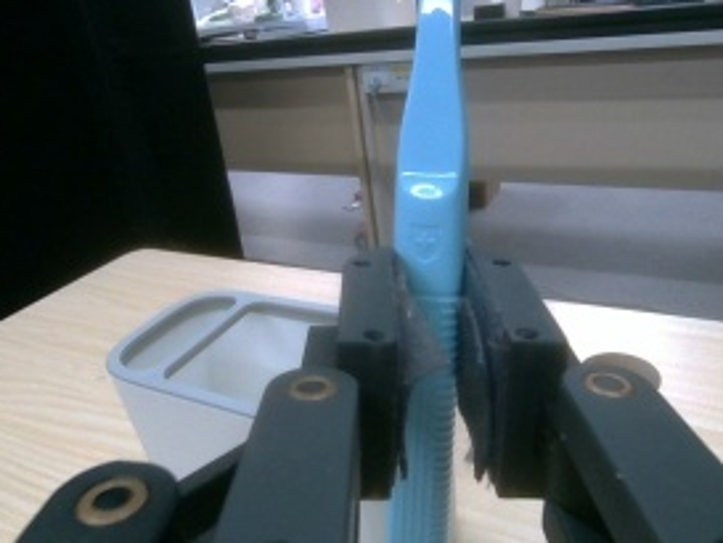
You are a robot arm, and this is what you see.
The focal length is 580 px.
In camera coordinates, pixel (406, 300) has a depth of 93 millimetres.
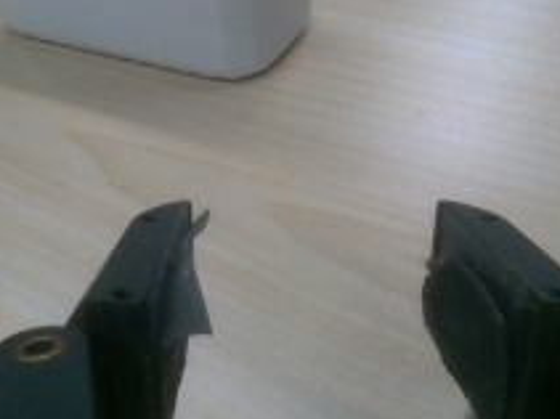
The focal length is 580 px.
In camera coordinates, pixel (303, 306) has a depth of 158 millimetres.
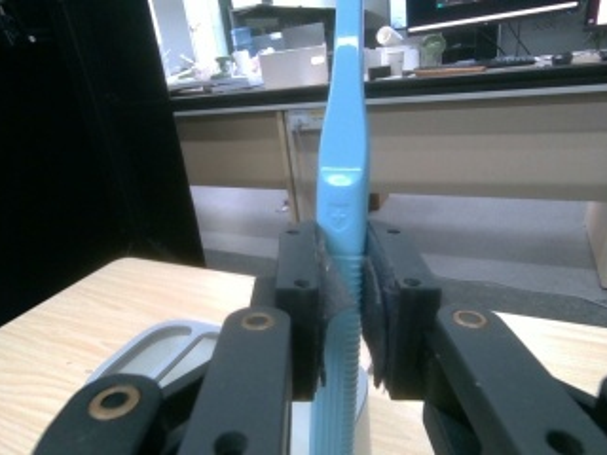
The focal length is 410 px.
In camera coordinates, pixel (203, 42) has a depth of 3203 millimetres.
